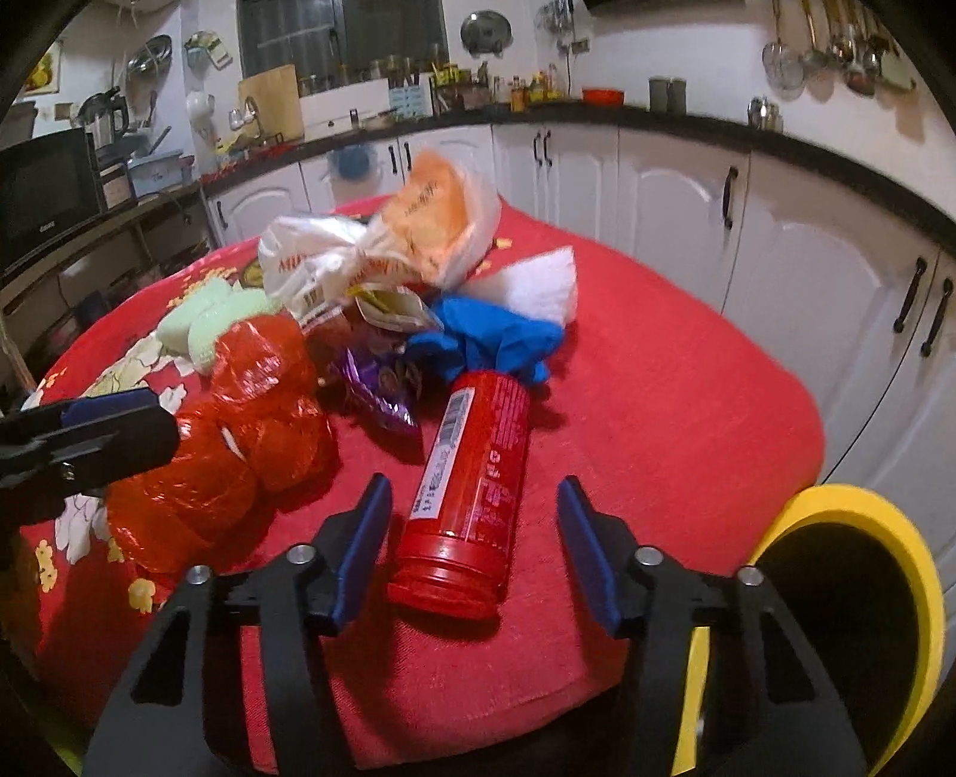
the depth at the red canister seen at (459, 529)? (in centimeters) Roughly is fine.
10 centimeters.
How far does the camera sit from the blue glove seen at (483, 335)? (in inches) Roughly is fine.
6 inches.
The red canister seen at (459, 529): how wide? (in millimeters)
33 millimeters.
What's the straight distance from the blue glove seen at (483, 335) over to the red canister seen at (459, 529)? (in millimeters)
81 millimeters.
